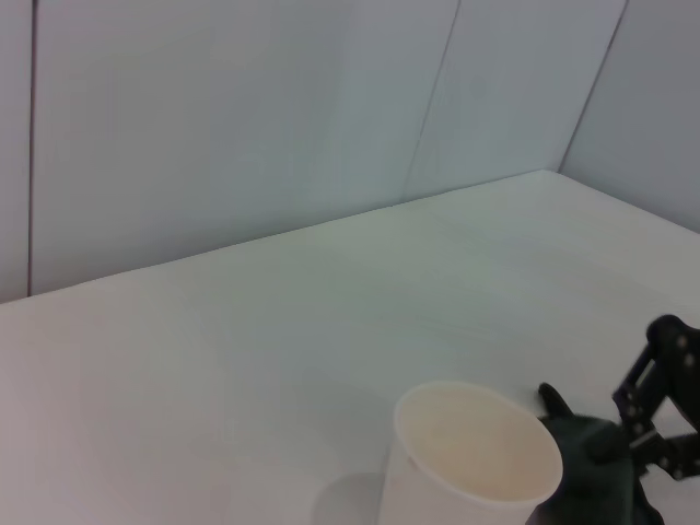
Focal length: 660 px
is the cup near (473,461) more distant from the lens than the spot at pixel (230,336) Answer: no
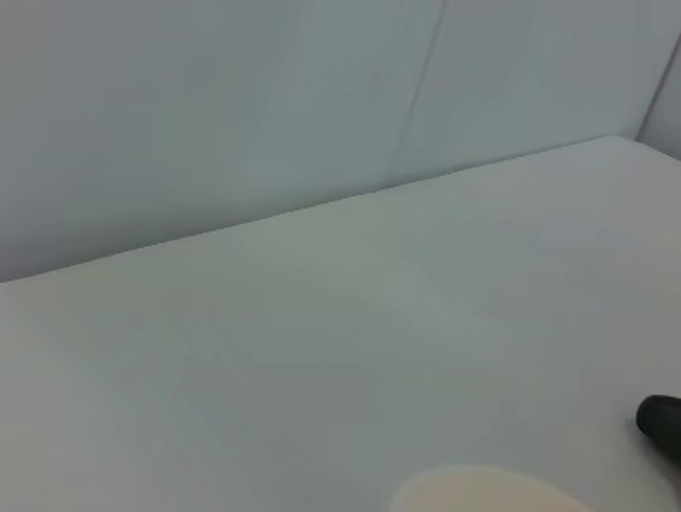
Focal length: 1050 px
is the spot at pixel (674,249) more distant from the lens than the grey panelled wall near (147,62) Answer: yes
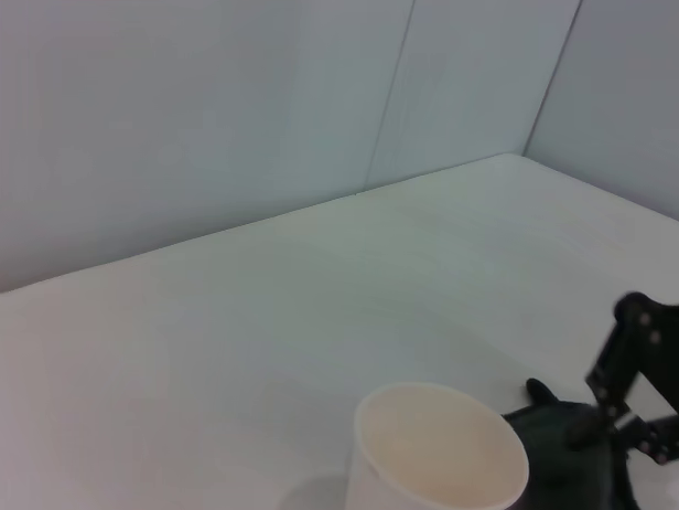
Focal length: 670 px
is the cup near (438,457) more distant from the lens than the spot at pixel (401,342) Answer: no
